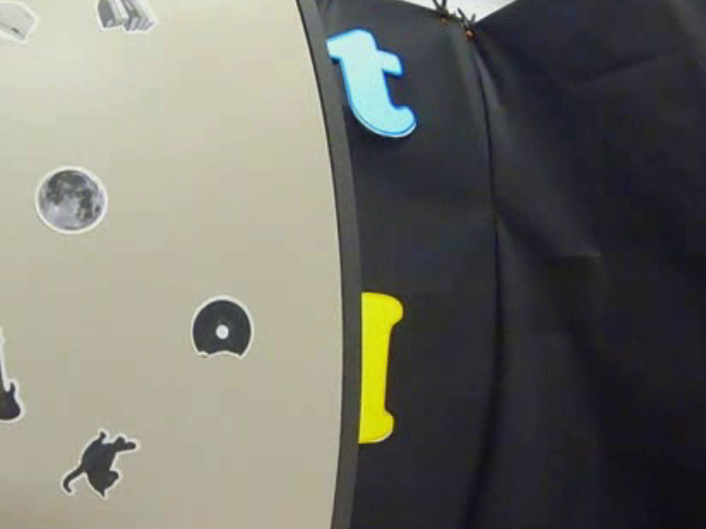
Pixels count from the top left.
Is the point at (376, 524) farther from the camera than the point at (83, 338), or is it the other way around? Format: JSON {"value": "point at (376, 524)"}
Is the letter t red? No, it's light blue.
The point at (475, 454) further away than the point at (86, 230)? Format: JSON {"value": true}
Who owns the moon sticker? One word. Unknown
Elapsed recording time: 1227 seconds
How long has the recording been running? The recording has been running for 1227 seconds.
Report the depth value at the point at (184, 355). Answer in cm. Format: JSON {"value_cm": 28.2}
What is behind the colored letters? Black fabric or sheeting
